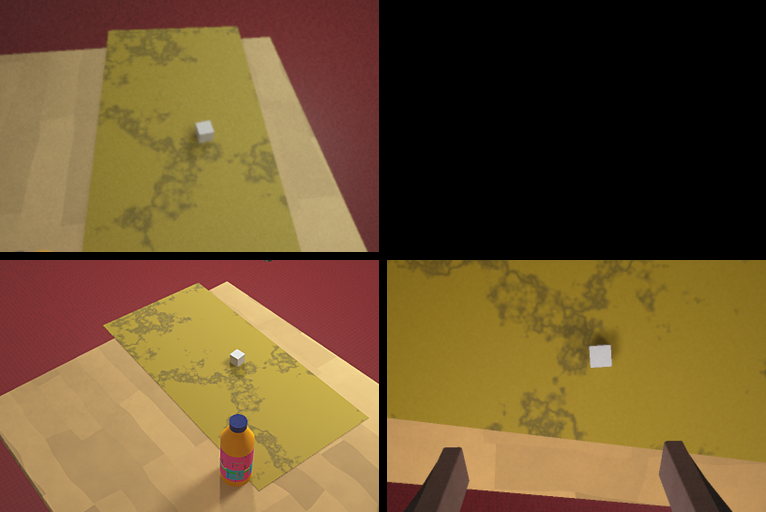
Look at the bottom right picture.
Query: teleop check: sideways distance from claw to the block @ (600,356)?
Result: 44 mm right
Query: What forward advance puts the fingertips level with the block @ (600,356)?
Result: 236 mm
